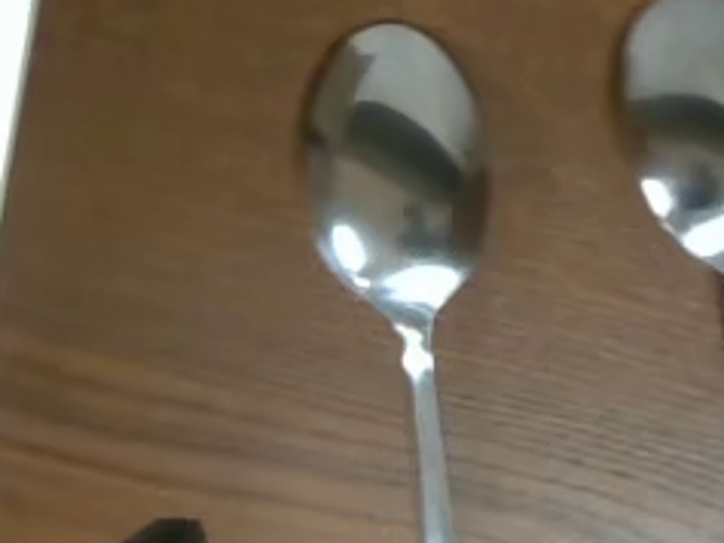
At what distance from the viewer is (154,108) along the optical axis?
239 mm

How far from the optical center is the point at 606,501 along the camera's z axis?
0.246 meters

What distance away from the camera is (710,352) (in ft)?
0.777

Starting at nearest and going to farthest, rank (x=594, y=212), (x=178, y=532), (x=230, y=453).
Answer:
(x=178, y=532), (x=594, y=212), (x=230, y=453)

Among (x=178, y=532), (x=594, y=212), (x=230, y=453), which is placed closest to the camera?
(x=178, y=532)

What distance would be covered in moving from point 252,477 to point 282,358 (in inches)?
1.22

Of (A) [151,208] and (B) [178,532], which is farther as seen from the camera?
(A) [151,208]

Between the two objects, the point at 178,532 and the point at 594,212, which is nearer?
the point at 178,532

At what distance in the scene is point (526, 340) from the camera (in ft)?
0.789

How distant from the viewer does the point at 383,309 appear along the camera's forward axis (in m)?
0.243

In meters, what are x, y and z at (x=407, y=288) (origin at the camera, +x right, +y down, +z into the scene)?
(0.012, 0.004, 0.241)

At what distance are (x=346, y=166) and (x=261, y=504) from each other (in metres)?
0.086

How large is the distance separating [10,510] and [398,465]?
94 mm

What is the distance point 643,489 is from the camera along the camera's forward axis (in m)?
0.245

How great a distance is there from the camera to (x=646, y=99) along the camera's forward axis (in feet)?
0.741

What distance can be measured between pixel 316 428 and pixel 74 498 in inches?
2.38

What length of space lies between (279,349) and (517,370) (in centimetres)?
5.8

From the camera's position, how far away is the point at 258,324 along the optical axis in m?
0.247

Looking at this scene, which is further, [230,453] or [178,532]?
[230,453]

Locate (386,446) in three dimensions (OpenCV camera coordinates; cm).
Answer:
(0.7, 4.3, 24.9)

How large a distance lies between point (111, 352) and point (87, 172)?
1.70 inches

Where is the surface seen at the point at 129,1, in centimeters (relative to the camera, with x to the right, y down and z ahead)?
(-5.2, -6.2, 23.5)

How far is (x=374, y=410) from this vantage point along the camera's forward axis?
0.813 ft
